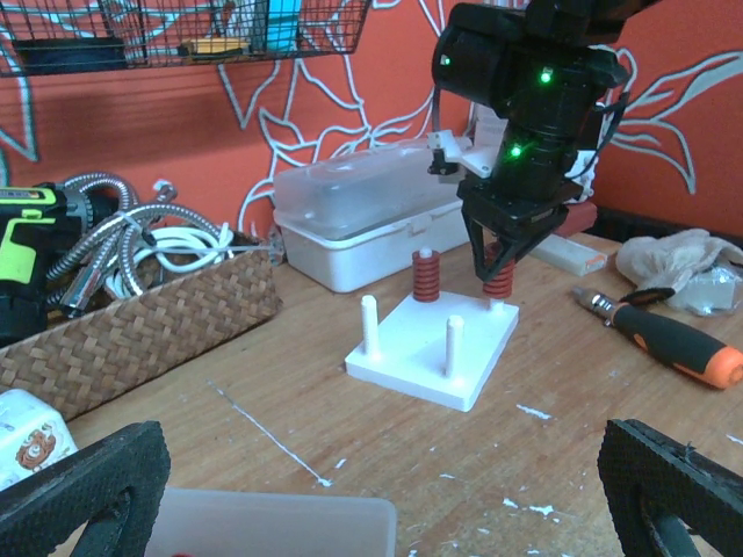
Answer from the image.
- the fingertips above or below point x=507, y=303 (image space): below
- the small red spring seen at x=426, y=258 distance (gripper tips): 39 centimeters
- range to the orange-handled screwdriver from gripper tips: 39 centimeters
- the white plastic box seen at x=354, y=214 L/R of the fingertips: left
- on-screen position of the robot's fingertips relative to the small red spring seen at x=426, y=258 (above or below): below
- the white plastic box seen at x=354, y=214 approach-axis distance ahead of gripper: 43 centimeters
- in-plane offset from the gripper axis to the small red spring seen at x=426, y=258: right by 5 centimeters, down by 11 centimeters
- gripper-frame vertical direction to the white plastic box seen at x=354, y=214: down
